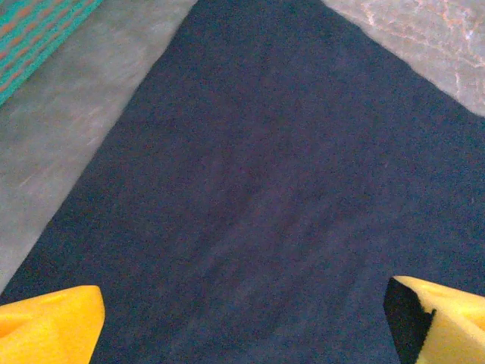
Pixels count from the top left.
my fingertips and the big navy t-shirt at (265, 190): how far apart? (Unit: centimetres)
12.8
